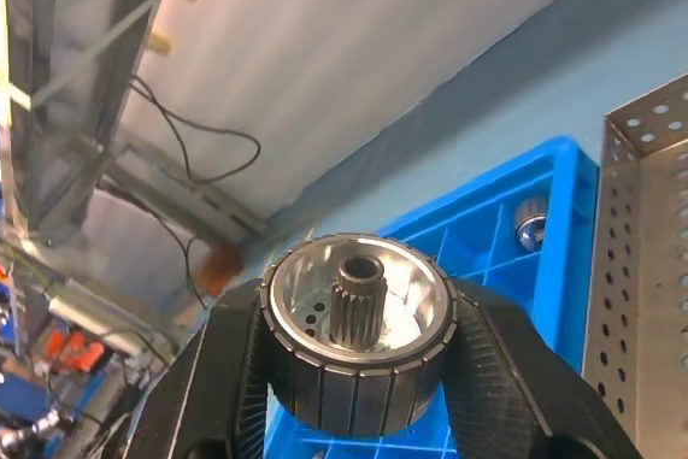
Q: From this photo, how wide is the shiny roller at column 358, row 341? Reply in plain English. It may not be in the frame, in which case answer "null".
A: About 0.030 m.
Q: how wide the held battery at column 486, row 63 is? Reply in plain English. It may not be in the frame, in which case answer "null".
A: null
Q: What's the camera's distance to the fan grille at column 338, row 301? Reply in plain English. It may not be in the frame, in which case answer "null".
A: null
